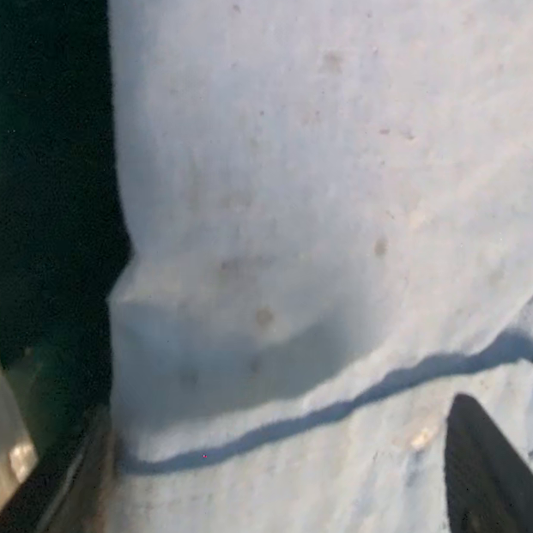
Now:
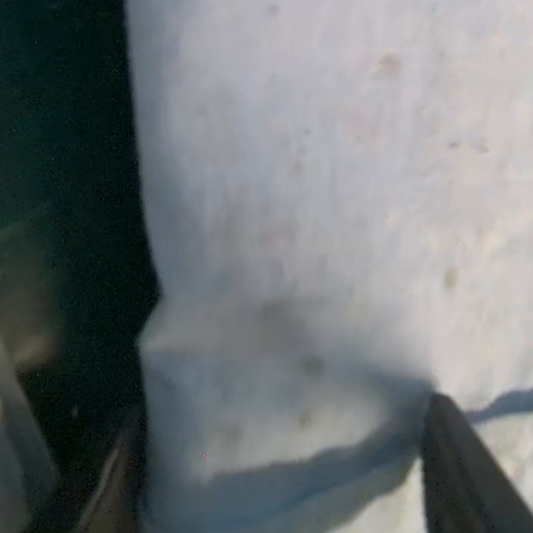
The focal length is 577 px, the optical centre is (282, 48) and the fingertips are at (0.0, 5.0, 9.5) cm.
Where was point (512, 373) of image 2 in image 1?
[437, 337]
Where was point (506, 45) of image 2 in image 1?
[430, 49]
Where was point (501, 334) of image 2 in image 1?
[426, 300]
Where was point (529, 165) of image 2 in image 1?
[449, 152]
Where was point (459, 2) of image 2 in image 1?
[390, 10]
